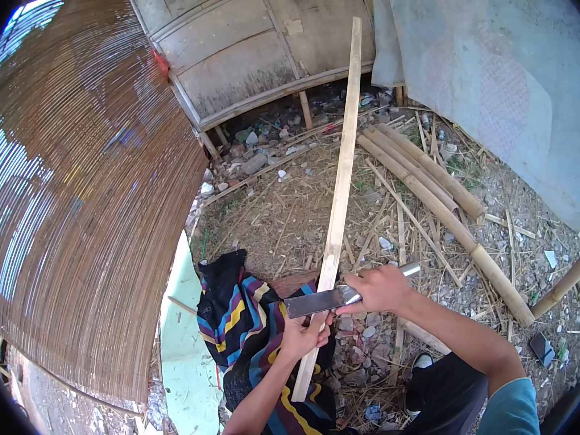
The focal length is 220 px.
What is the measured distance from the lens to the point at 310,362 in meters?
0.349

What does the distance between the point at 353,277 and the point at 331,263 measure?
4.7cm

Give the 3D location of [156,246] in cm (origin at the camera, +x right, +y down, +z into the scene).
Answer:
(-86.8, 19.7, 125.6)

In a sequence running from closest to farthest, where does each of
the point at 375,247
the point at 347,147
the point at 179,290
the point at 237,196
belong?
1. the point at 347,147
2. the point at 375,247
3. the point at 179,290
4. the point at 237,196

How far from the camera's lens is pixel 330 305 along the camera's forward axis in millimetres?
348

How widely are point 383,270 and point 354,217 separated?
86.5 cm

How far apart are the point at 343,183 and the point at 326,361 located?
0.646 metres

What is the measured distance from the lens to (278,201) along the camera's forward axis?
4.842 feet

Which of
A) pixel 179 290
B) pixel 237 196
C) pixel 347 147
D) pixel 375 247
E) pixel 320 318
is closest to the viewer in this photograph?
pixel 320 318

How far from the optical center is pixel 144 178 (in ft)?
3.942

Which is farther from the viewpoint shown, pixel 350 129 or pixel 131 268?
pixel 131 268

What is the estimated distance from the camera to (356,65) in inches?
16.67

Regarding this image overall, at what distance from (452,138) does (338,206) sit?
1611 millimetres

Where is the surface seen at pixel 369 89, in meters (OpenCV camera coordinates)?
(0.911, -1.481, 2.158)

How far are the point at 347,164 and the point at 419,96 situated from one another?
3.454 feet

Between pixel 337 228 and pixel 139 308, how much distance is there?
1.297 m

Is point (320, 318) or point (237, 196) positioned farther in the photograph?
point (237, 196)

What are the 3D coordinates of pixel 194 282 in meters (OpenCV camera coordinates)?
(-0.592, 0.407, 1.250)

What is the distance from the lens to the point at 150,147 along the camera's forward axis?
4.099ft

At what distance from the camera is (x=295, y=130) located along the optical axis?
217.9cm

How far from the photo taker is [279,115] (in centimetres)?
263.7

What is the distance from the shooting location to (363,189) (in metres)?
1.262

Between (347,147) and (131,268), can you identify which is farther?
(131,268)
